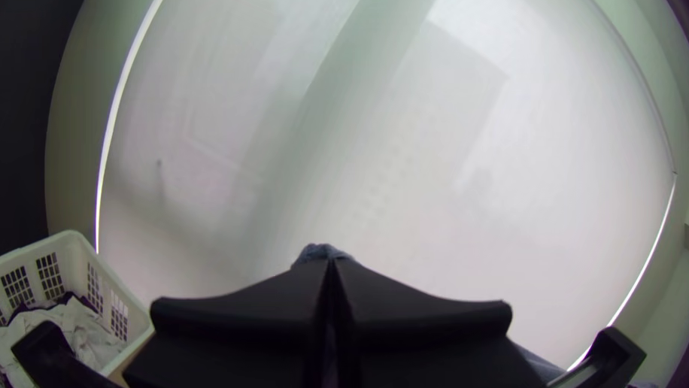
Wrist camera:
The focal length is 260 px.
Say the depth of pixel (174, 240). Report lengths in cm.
It's about 52.3 centimeters away.
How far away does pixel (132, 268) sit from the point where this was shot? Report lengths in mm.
Looks like 559 millimeters.
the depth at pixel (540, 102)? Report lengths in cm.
Its depth is about 39.6 centimeters.
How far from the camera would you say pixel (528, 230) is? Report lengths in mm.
That's 466 millimeters.
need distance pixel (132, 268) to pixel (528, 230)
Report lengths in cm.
roughly 105.0 centimeters
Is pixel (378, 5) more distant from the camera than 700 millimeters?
No.
